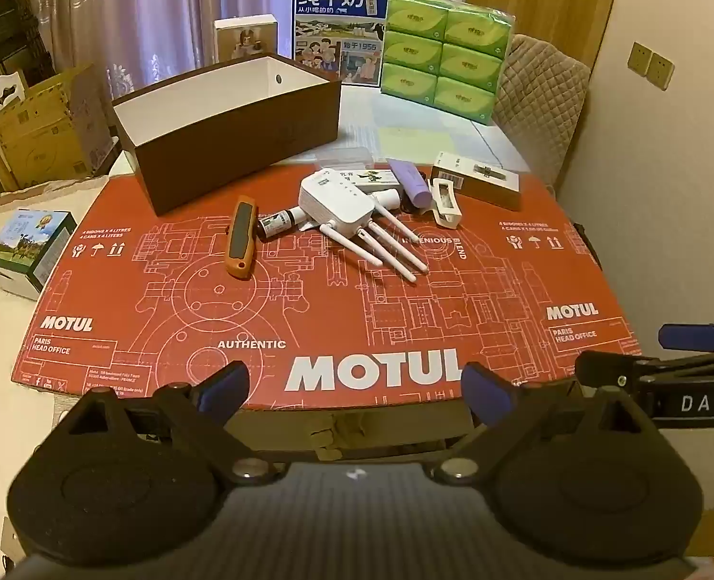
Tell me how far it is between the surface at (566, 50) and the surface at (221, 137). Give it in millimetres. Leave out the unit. 1021
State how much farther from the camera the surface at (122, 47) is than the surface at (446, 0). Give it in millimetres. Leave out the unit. 619
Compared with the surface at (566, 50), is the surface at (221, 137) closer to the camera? Yes.
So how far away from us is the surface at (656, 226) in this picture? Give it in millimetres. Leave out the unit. 691
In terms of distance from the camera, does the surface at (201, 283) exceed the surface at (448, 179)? No.
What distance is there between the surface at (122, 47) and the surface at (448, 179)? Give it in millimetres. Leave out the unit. 1788
